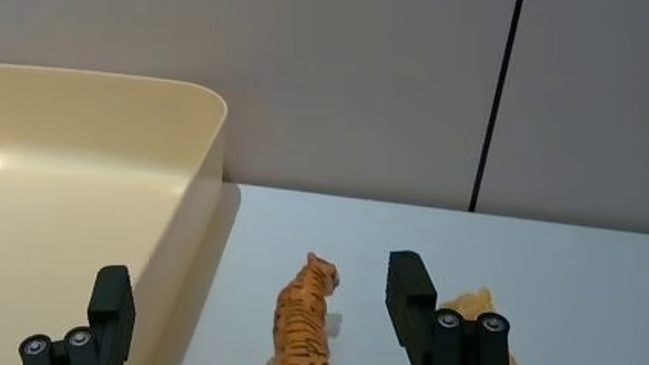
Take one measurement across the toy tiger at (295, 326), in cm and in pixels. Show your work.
Physical size ≈ 2.5 cm
Endpoints: (273, 325), (325, 328)
Size in pixels = sqrt((325 - 273)^2 + (328 - 325)^2) = 52 px
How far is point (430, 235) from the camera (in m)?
0.424
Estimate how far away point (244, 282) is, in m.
0.380
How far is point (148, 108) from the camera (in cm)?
45.6
